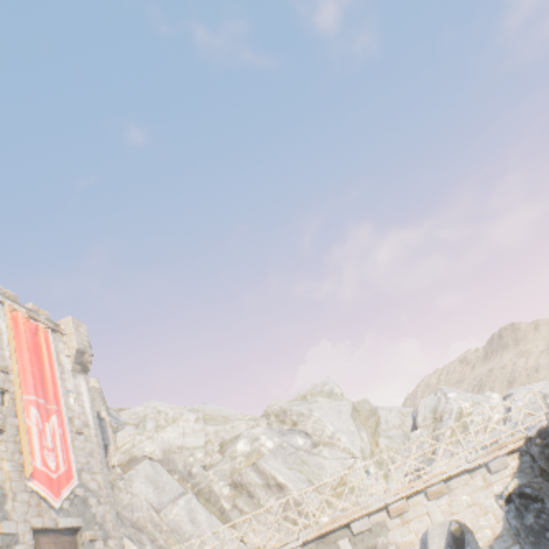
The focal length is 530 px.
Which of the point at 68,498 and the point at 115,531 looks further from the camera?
the point at 115,531

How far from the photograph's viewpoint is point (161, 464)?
3432 cm

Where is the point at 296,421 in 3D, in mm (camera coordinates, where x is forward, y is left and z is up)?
(40639, -2047, -11591)

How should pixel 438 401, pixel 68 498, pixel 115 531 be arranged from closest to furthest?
pixel 68 498
pixel 115 531
pixel 438 401

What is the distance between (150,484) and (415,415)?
72.6 feet

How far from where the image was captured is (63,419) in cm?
2499

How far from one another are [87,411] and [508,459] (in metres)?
20.3

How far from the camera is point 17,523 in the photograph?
1955 cm

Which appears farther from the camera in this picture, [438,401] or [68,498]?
[438,401]

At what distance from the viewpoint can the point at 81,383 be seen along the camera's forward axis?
92.4ft

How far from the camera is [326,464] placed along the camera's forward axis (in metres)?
35.4

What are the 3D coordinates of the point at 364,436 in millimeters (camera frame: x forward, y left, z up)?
(38394, -6985, -12269)

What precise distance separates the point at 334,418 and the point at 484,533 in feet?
81.0

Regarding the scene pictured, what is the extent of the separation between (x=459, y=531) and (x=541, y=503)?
423 inches

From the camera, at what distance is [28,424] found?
22461 mm

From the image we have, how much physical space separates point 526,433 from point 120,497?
2238cm

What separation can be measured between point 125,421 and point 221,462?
7.35 metres

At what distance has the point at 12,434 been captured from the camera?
2150 centimetres

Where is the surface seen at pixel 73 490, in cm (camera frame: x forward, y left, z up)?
(2341, 831, -929)

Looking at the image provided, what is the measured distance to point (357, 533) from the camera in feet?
54.4

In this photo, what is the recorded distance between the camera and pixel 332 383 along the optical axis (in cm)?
4499

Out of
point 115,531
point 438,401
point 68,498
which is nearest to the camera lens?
point 68,498
